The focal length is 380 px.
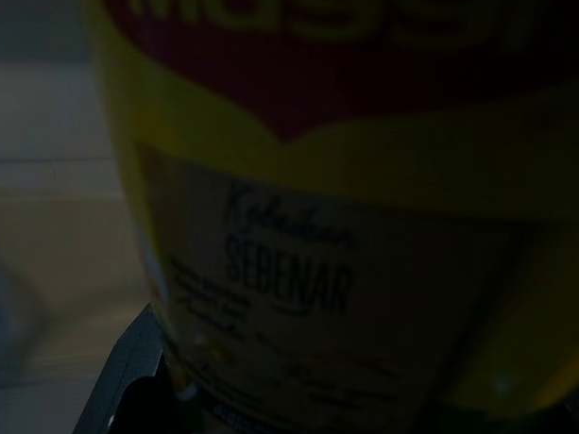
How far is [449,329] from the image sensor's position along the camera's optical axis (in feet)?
0.18

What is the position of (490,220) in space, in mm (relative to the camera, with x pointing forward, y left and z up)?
(48, -25, 0)

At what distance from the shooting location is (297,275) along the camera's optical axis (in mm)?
55

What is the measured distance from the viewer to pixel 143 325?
0.07 m

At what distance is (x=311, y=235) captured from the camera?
5.2 cm

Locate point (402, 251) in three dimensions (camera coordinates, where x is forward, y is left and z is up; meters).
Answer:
(0.051, -0.015, -0.005)

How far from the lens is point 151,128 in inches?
2.20

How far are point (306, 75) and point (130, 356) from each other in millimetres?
56

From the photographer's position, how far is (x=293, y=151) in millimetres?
49

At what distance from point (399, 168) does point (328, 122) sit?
1.1 centimetres

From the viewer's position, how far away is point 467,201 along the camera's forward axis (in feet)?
0.15

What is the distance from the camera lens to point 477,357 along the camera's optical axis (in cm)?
5.7

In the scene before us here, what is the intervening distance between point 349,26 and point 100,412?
67mm

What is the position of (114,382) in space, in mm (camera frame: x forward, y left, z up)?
(64, 30, -28)

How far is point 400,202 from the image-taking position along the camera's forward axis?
0.05 meters

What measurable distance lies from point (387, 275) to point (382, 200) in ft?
0.04
